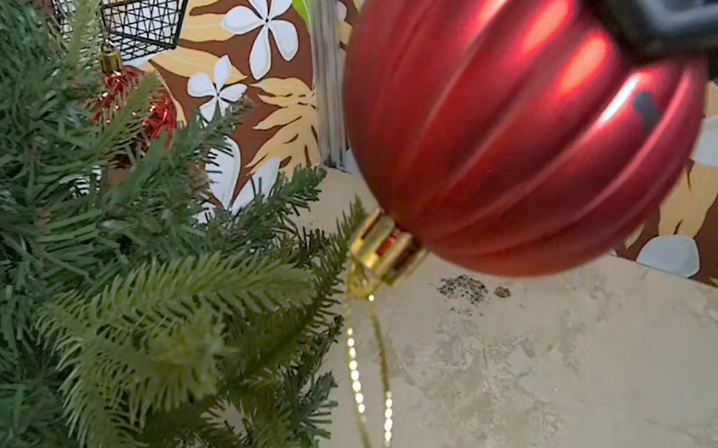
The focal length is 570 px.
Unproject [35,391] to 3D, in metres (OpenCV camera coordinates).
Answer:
(-0.107, 0.052, 0.200)

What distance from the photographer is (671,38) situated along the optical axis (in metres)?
0.07

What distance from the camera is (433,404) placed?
1.720 feet

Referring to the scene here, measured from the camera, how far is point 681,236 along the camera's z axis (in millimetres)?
703

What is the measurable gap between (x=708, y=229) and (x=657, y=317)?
15.8 cm

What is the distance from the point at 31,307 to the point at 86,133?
0.07 metres

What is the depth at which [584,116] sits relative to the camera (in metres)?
0.07

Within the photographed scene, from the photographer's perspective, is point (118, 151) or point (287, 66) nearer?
point (118, 151)

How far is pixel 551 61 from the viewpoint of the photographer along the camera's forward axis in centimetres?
6.9

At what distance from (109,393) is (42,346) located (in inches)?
1.71

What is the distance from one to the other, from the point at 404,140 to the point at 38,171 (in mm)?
172

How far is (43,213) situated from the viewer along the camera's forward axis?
0.713 ft

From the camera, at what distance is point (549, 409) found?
1.678ft

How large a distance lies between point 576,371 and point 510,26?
1.761 feet

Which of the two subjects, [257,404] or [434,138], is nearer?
[434,138]

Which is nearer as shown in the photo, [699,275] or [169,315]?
[169,315]

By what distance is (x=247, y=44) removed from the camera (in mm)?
796

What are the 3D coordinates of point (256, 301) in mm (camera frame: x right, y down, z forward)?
(-32, 23, 186)

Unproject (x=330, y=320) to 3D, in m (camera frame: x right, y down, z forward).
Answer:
(-0.012, 0.039, 0.256)

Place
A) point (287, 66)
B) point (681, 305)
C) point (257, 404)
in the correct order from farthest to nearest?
point (287, 66) > point (681, 305) > point (257, 404)

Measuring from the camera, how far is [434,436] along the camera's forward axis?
497mm

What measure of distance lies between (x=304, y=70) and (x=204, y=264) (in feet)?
2.46

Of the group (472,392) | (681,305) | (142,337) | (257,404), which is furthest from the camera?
(681,305)
